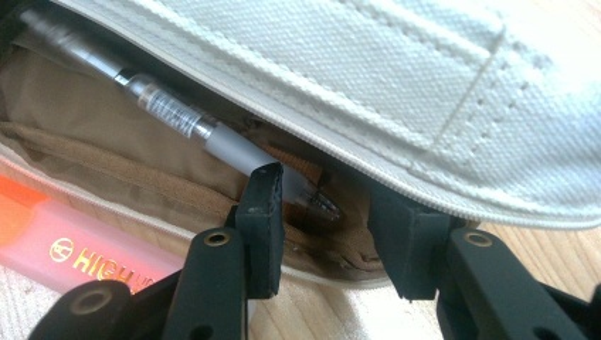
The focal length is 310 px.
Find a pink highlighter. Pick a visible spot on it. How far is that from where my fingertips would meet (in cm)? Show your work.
Where the fingertips would meet: at (324, 187), depth ~ 11.2 cm
Pink highlighter: at (67, 251), depth ~ 10.1 cm
Forward = object depth - fingertip depth = 10.1 - 11.2 = -1.1 cm
Right of the fingertips ~ -8.6 cm
Down from the fingertips ~ 2.1 cm
Distance = sqrt(forward**2 + right**2 + down**2) = sqrt((-1.1)**2 + (-8.6)**2 + 2.1**2) = 8.9 cm
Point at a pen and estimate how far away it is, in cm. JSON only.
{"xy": [74, 44], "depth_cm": 11.3}
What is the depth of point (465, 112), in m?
0.055
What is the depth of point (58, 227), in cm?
10.3
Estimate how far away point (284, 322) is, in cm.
11.2
